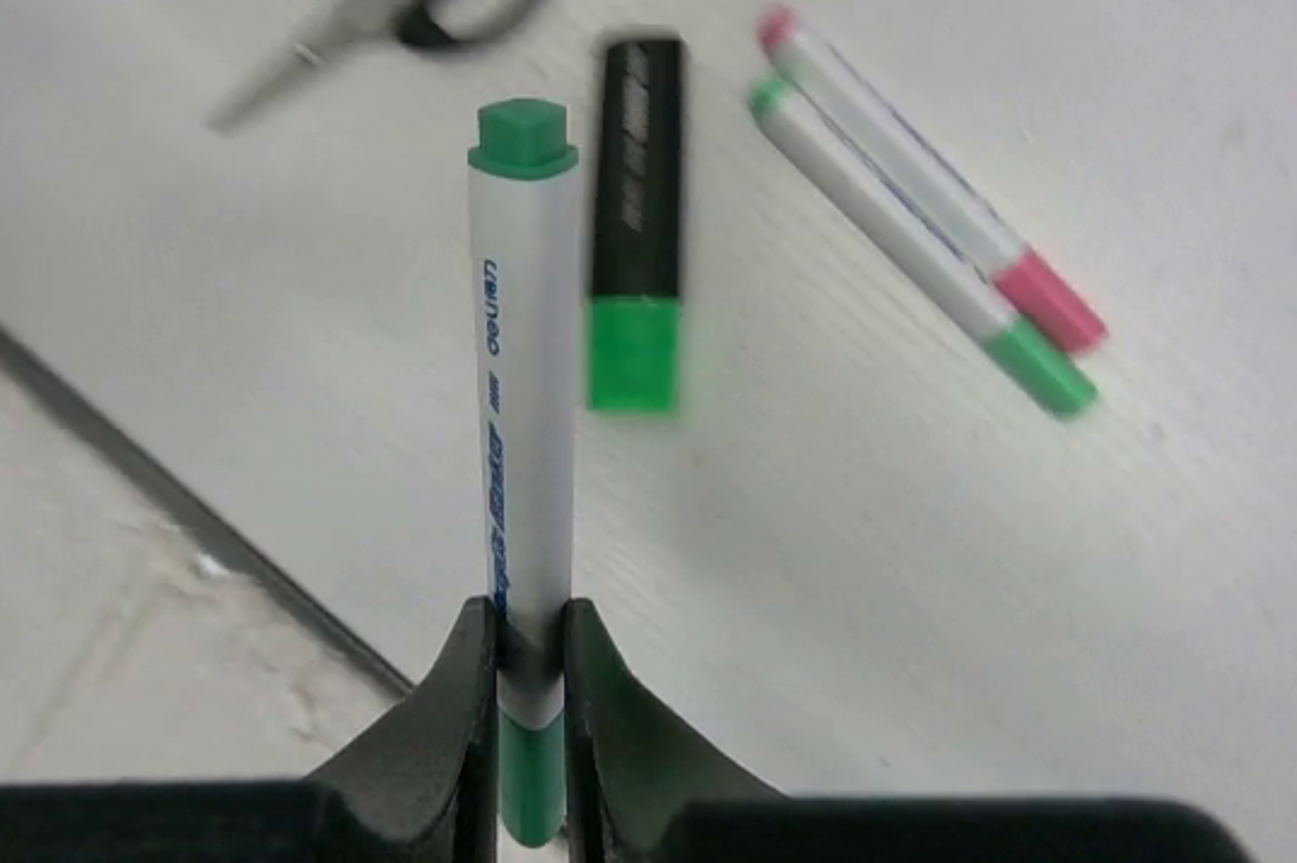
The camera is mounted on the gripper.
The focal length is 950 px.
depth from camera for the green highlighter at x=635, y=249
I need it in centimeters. about 26.1 centimeters
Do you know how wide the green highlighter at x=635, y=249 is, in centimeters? about 2.4 centimeters
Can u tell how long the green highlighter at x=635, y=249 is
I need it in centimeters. about 10.2 centimeters
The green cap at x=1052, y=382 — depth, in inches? about 9.9 inches
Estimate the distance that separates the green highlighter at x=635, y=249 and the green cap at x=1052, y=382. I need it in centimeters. about 11.7 centimeters
